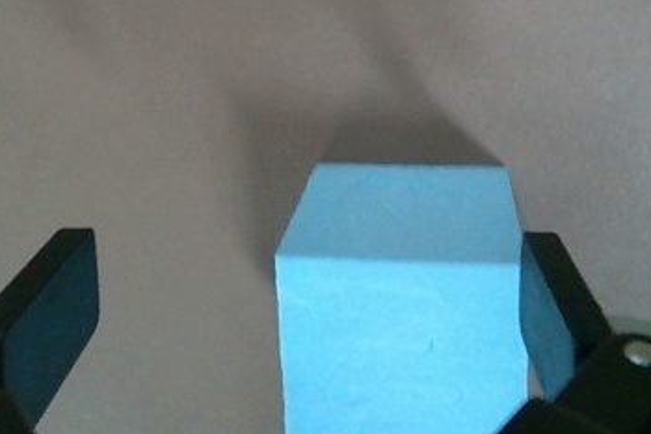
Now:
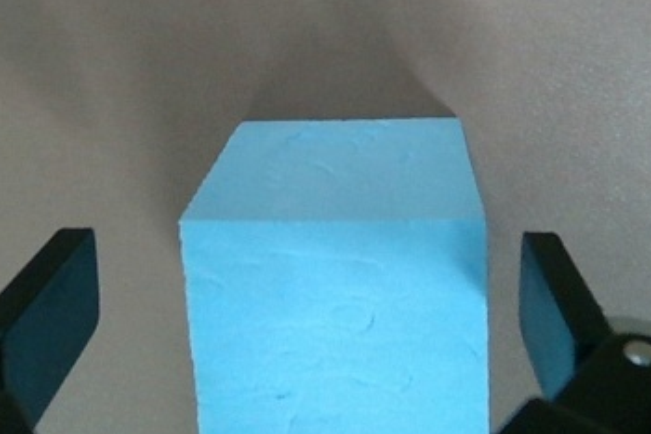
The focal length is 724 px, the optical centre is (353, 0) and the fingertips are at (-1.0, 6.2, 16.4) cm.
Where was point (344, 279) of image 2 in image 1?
[409, 309]
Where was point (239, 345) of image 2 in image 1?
[320, 360]
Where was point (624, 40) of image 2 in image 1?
out of view
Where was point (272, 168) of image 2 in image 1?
[348, 210]
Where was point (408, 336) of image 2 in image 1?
[461, 359]
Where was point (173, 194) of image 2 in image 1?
[263, 229]
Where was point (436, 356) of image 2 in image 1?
[483, 377]
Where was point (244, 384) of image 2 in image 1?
[324, 392]
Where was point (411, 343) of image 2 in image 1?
[464, 365]
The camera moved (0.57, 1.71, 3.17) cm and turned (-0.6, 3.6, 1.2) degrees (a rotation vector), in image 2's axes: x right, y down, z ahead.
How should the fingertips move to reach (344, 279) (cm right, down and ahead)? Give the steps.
In image 1: (409, 309)
Lens distortion: small
Without the rotation = (409, 309) rotated by (0.6, -3.6, -1.2) degrees = (370, 298)
Disparity in x = 370 − 344 = 26 px
Pixels from centre = 370 − 353 = 17 px
Depth = (focal length × move right − pixels from centre × move ahead) ÷ disparity = (724 × 0.57 − 17 × 3.17) ÷ 26 = (412.68 − 53.89) ÷ 26 = 358.79 ÷ 26 = 13.8 cm
Right of the camera = (x − centre x) × depth ÷ focal length = (344 − 353) × 13.8 ÷ 724 = -0.2 cm
Down from the camera = (y − centre y) × depth ÷ focal length = (279 − 0) × 13.8 ÷ 724 = 5.3 cm
Offset = (right, down, depth) − fingertips = (-0.2, 5.3, 13.8) − (-1.0, 6.2, 16.4) = (0.8, -0.9, -2.6) cm
If I closed now, would that point be between the fingertips? maybe
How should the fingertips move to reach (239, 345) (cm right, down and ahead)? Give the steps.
In image 1: (320, 360)
Lens distortion: small
Without the rotation = (320, 360) rotated by (0.6, -3.6, -1.2) degrees = (282, 353)
Disparity in x = 282 − 239 = 43 px
Pixels from centre = 282 − 353 = -71 px
Depth = (focal length × move right − pixels from centre × move ahead) ÷ disparity = (724 × 0.57 − (-71) × 3.17) ÷ 43 = (412.68 − (-225.07)) ÷ 43 = 637.75 ÷ 43 = 14.8 cm
Right of the camera = (x − centre x) × depth ÷ focal length = (239 − 353) × 14.8 ÷ 724 = -2.3 cm
Down from the camera = (y − centre y) × depth ÷ focal length = (345 − 0) × 14.8 ÷ 724 = 7.1 cm
Offset = (right, down, depth) − fingertips = (-2.3, 7.1, 14.8) − (-1.0, 6.2, 16.4) = (-1.3, 0.9, -1.6) cm
If I closed now, would that point be between the fingertips? yes
